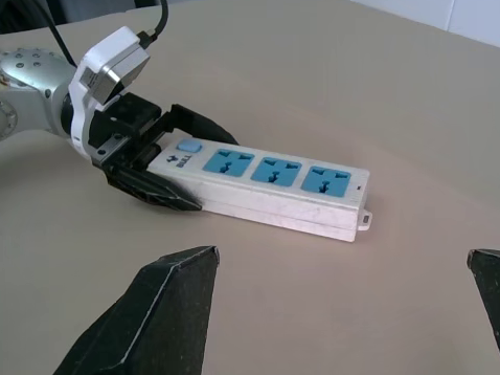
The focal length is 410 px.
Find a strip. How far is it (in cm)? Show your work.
Pixel: (270, 182)
Edge pixels: (149, 163), (364, 206)
Apparent span = sqrt((364 - 149)^2 + (206 - 163)^2) = 219 px
True span: about 17.3 cm
Distance from the camera = focal length * true span / apparent span = 410 * 17.3 / 219 = 32.4 cm
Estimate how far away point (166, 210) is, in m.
0.350
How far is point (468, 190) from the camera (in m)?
0.379
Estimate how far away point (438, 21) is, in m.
0.698
